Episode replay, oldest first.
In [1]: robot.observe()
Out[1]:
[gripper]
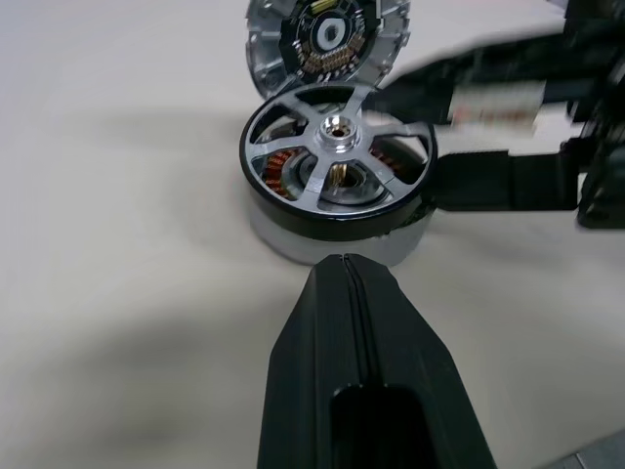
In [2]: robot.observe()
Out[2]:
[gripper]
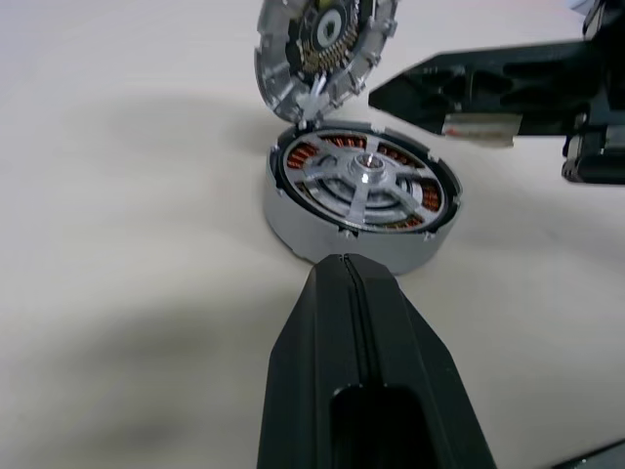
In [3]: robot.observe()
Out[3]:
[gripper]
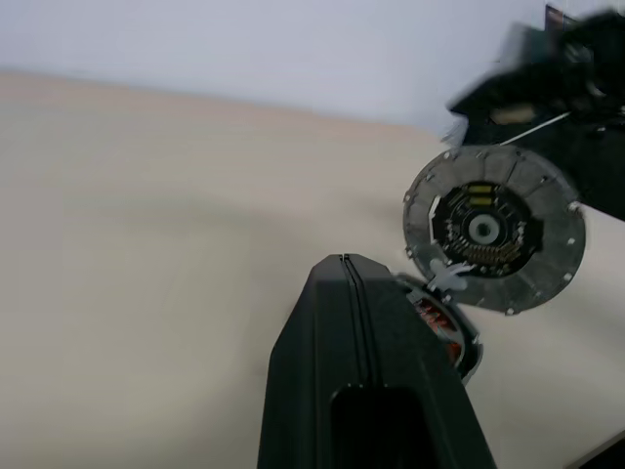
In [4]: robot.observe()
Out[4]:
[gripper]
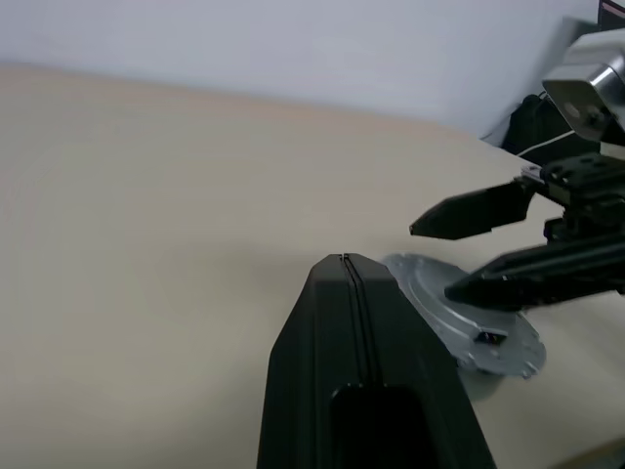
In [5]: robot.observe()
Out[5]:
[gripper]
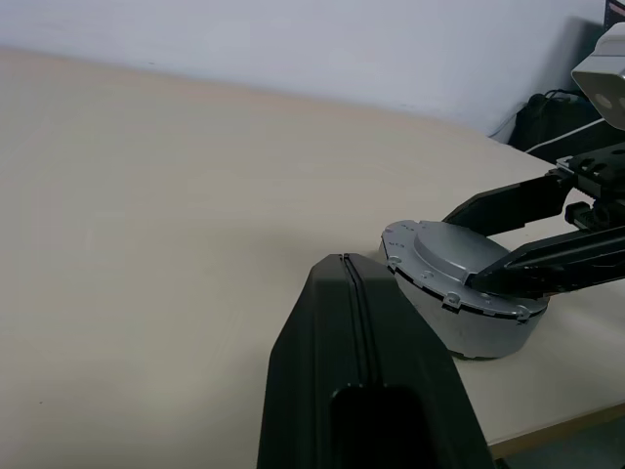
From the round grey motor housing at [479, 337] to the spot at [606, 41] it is 14.3cm.
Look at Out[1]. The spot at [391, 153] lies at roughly 16.8cm from the camera.
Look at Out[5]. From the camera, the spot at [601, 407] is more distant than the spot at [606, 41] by 2.6cm.
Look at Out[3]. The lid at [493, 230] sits 17.6cm from the camera.
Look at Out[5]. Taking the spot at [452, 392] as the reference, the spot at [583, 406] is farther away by 13.3cm.
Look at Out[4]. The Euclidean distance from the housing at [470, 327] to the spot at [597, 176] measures 8.9cm.
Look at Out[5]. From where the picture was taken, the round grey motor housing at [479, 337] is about 18.1cm away.
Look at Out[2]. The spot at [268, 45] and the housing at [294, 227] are 7.7cm apart.
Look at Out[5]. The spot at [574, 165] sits 20.7cm from the camera.
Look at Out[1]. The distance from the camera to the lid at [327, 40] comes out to 18.8cm.
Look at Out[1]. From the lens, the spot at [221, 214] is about 19.9cm away.
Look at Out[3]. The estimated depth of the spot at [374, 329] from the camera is 6.4cm.
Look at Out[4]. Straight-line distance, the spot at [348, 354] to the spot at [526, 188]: 19.6cm.
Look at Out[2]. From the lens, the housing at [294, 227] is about 17.1cm away.
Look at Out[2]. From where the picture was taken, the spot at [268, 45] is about 16.0cm away.
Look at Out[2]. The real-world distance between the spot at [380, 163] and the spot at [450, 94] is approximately 4.9cm.
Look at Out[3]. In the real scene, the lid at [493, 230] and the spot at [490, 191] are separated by 1.8cm, point to point.
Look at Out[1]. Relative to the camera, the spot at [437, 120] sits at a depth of 14.4cm.
